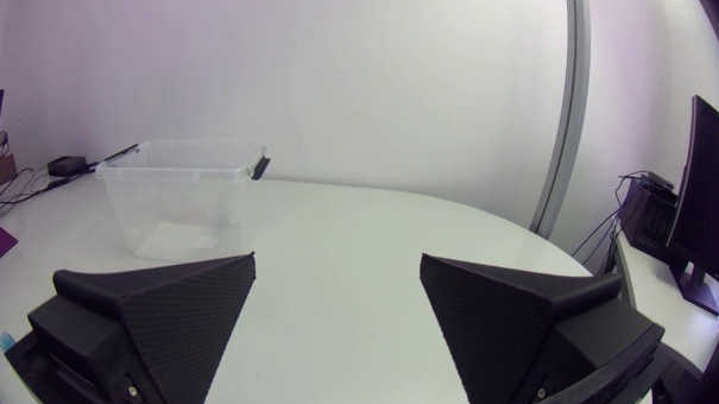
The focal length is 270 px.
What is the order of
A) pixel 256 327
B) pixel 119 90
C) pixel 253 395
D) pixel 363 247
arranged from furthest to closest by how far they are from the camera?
pixel 119 90 → pixel 363 247 → pixel 256 327 → pixel 253 395

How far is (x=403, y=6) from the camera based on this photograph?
0.59 metres

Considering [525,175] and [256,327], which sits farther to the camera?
[525,175]

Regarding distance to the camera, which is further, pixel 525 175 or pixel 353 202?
pixel 525 175

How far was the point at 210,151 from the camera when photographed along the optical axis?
17.95 inches

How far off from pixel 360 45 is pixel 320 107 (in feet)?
0.68

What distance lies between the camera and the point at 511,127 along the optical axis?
74.2 cm

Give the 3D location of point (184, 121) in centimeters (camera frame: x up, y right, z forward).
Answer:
(25.1, -54.9, 69.8)

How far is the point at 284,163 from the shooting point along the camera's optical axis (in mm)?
772

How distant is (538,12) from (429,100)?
534 millimetres

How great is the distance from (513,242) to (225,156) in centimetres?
66.3

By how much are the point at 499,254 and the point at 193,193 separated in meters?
0.58

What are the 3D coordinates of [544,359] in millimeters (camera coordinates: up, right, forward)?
(-33, 39, 39)

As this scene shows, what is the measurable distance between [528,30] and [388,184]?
2.295 ft

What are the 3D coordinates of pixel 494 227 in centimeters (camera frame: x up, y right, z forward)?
(-6.8, 35.0, 63.4)

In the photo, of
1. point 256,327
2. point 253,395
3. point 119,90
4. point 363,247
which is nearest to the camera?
point 253,395

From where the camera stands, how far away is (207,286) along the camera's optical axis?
65 millimetres

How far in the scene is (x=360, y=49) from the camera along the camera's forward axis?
64.4 centimetres

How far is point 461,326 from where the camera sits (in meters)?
0.07

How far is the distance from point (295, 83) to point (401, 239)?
49.4 centimetres

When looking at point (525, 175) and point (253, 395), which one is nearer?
point (253, 395)

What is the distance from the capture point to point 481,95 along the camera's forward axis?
2.302 feet

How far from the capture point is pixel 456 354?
0.248ft
